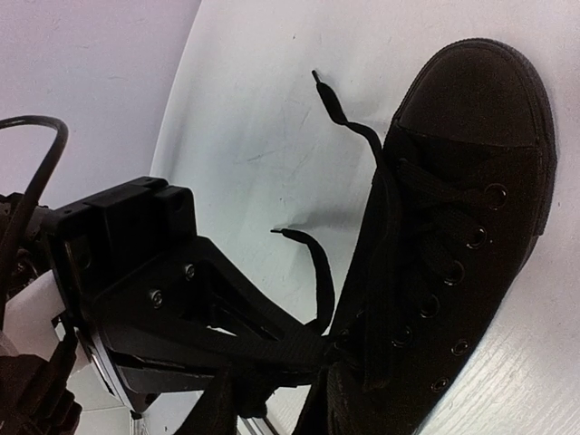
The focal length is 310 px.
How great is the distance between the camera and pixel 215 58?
387 millimetres

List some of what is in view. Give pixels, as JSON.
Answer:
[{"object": "lace strand", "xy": [323, 286]}]

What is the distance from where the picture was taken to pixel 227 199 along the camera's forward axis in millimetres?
329

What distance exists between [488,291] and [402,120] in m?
0.085

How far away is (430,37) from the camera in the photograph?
156 millimetres

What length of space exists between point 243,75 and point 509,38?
27.0 centimetres

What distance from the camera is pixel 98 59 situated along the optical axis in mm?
435

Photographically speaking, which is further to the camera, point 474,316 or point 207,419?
point 474,316

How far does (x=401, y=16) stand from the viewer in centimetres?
17.1

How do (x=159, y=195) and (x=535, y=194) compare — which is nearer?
(x=535, y=194)

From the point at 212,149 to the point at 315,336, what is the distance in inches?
11.92

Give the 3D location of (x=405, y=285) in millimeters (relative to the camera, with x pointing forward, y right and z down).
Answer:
(116, 49, 27)

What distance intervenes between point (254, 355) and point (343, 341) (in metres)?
0.047

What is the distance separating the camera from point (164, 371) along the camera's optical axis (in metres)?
0.100

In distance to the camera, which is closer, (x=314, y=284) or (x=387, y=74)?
(x=387, y=74)

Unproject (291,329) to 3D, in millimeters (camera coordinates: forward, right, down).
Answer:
(111, 3, 41)

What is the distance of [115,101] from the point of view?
0.492 m

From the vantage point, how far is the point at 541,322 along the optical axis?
0.107 metres
